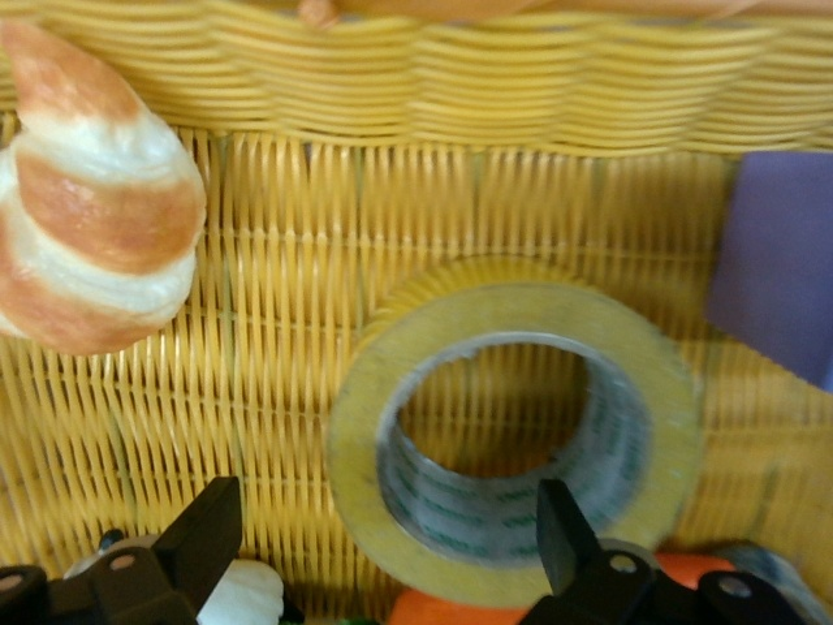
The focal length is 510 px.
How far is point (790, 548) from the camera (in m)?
0.216
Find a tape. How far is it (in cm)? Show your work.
Position in the image: (449, 533)
Opposite edges: (349, 371), (677, 510)
Apparent span = sqrt((677 - 349)^2 + (510 - 371)^2) = 356 px
Real span ≈ 11.1 cm
Distance = focal length * real span / apparent span = 510 * 11.1 / 356 = 15.9 cm
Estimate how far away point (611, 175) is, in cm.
17.6
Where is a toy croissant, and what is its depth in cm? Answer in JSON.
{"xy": [102, 194], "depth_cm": 12.7}
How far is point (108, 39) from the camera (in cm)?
13.0
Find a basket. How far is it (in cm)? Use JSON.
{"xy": [374, 150], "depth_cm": 17.4}
